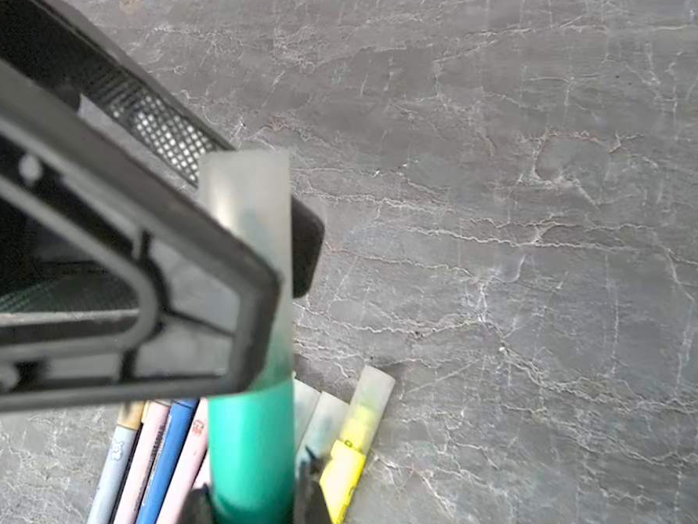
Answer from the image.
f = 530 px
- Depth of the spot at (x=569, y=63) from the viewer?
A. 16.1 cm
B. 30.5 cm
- B.
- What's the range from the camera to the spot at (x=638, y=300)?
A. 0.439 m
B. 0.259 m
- B.
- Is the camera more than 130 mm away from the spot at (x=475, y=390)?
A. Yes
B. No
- A.
